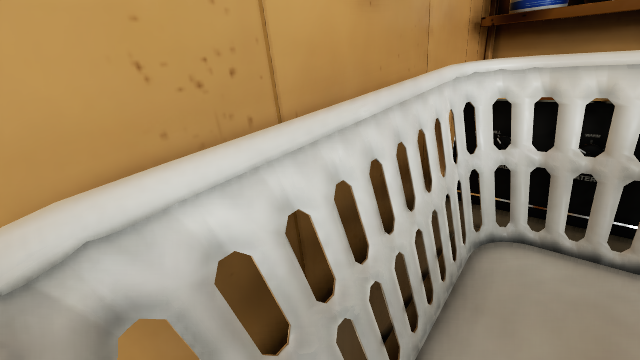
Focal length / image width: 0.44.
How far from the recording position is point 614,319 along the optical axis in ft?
1.044

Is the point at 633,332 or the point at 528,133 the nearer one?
the point at 633,332

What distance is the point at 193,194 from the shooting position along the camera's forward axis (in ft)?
0.460

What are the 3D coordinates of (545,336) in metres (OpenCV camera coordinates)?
(0.236, 0.164, 0.309)

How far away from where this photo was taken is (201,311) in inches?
5.60

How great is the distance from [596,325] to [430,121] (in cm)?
27.9

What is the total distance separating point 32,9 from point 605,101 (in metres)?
0.626

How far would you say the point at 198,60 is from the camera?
21.4cm

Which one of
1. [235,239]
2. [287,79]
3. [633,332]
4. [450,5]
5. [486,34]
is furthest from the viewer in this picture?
[486,34]

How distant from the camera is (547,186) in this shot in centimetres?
48.8

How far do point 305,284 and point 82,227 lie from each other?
0.411 ft

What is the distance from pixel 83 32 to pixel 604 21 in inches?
37.45

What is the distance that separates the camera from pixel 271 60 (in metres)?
0.265

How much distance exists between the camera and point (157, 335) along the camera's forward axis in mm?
231

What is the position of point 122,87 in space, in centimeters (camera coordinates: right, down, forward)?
(-12.1, -5.7, 18.2)

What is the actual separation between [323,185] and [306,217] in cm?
14.7

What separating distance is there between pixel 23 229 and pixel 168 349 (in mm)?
193

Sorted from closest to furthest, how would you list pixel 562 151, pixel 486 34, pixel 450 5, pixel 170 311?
pixel 170 311 < pixel 562 151 < pixel 450 5 < pixel 486 34

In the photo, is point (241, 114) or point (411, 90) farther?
point (411, 90)

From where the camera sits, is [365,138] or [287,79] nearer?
[365,138]

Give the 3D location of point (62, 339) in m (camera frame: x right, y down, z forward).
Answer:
(-0.085, 0.053, 0.097)

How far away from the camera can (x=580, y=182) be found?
1.512ft

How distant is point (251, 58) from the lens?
0.814 ft
